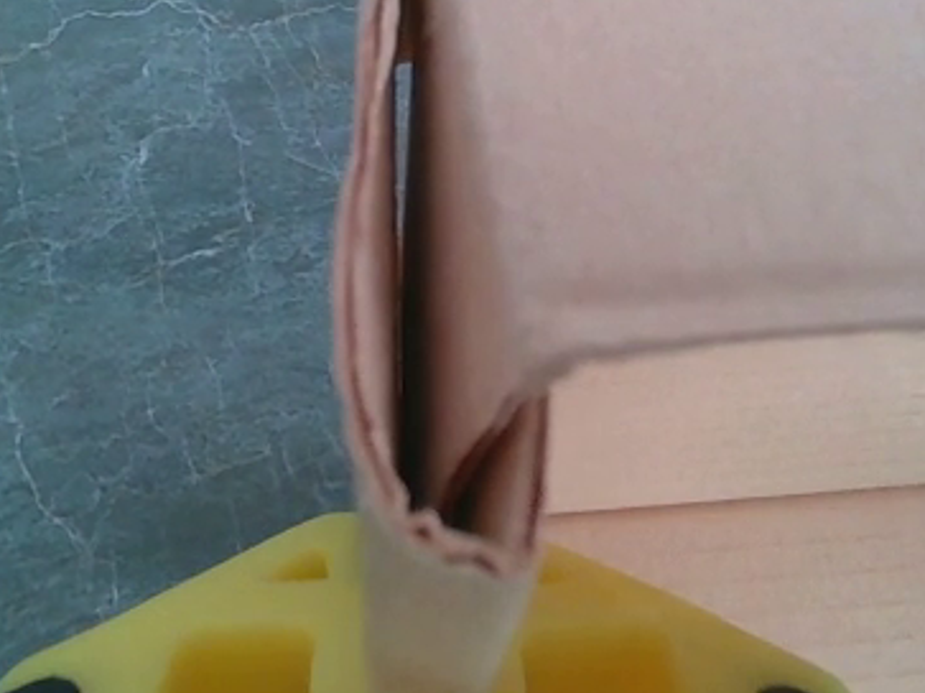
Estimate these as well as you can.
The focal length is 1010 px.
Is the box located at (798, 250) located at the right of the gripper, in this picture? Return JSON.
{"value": true}
